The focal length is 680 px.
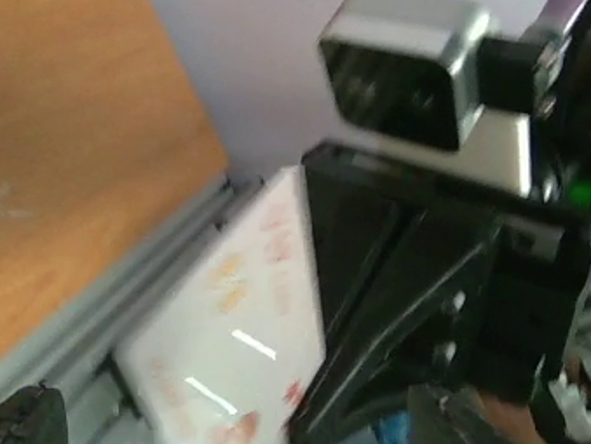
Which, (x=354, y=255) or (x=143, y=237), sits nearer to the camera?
(x=354, y=255)

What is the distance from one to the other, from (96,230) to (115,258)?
0.026 metres

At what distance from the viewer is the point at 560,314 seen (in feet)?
0.733

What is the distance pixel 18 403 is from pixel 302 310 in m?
0.088

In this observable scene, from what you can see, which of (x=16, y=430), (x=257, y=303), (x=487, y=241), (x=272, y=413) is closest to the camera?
(x=16, y=430)

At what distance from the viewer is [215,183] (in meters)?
0.716

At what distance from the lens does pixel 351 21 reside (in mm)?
188

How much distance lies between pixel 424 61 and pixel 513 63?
0.023 m

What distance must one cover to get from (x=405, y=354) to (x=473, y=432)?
14.6 cm

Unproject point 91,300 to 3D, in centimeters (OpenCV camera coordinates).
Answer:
(-14.4, 5.5, 47.2)

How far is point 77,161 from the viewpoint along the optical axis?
508 mm

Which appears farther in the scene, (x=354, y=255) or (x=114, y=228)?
(x=114, y=228)

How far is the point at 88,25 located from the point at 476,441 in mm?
589

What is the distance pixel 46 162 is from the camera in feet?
1.559

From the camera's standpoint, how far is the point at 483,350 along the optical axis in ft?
0.783

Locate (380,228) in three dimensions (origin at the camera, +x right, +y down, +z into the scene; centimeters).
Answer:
(2.6, 0.2, 21.4)

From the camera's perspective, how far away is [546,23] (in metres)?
0.194

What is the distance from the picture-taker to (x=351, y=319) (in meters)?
0.196

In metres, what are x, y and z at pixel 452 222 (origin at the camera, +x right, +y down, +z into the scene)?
(0.047, 0.000, 0.211)

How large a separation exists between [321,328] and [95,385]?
0.987ft

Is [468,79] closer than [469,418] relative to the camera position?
No

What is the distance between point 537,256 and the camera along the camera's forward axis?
22.1cm

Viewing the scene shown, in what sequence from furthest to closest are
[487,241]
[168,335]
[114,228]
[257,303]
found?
[114,228]
[487,241]
[257,303]
[168,335]
